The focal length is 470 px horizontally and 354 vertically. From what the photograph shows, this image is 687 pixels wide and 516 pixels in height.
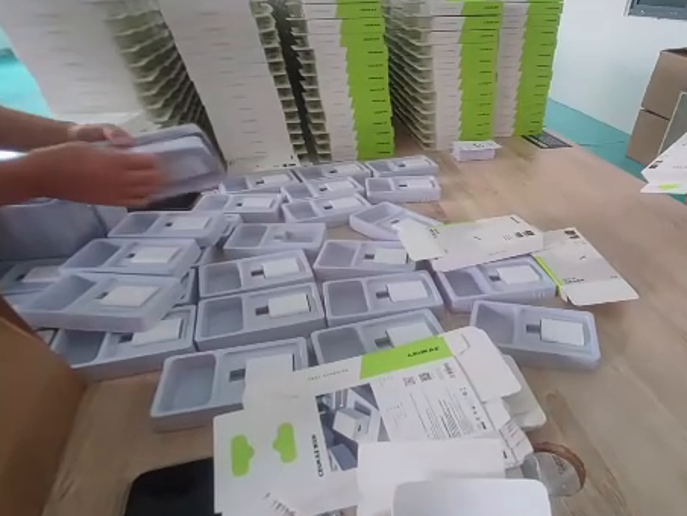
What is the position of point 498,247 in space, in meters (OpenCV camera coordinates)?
(0.209, -0.018, 0.604)

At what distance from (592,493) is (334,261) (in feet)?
1.442

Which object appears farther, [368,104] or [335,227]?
[368,104]

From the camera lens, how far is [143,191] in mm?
595

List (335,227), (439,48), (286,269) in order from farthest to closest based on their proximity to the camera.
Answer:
(439,48), (335,227), (286,269)

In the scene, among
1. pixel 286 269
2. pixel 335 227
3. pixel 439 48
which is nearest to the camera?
pixel 286 269

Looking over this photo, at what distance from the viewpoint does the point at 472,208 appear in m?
0.805

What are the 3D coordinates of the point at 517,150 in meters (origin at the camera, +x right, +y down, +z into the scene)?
(0.420, -0.342, 1.053)

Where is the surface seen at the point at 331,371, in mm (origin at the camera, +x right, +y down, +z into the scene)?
(-6, 137, 459)

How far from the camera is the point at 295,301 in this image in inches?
23.87

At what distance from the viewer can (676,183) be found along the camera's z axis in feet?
2.007

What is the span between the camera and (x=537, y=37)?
0.948m

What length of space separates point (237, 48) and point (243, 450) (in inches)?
33.13

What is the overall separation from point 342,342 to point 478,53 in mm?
839

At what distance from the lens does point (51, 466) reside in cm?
47.8

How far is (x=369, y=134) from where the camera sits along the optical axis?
3.337 feet

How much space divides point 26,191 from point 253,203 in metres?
0.362

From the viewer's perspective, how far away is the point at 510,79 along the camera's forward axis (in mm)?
1020

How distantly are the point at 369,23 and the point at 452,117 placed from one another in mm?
311

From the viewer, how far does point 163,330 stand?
0.586 metres

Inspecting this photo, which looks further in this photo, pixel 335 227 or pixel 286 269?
pixel 335 227

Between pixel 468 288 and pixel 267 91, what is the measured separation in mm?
668
